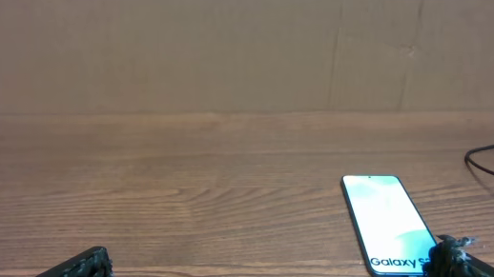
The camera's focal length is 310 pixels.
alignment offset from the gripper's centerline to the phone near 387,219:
right 0.14 m, then down 0.14 m
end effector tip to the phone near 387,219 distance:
0.28 m
